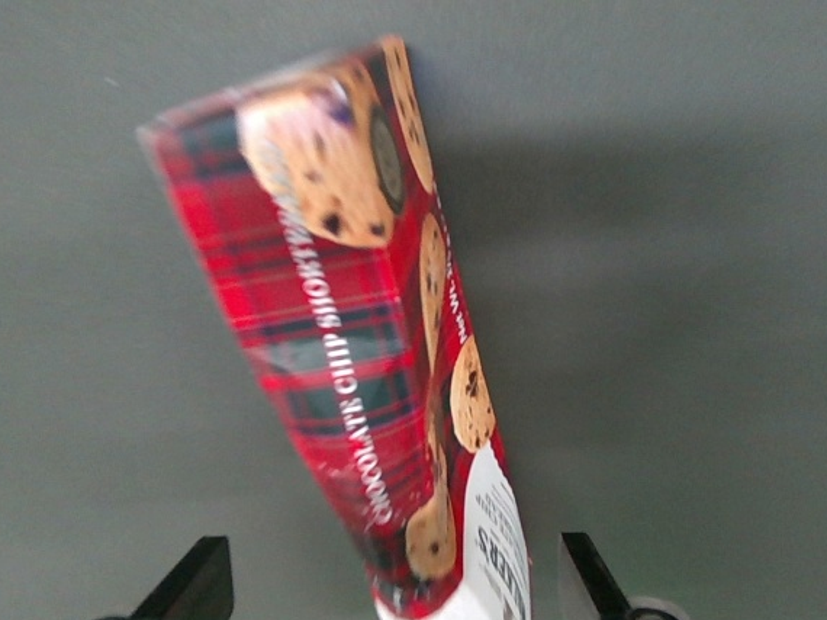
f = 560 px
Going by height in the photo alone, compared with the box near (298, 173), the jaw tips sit lower.
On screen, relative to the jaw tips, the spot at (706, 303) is higher.
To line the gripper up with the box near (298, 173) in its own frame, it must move 0.093 m up.
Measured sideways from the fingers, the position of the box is 0.011 m to the left.
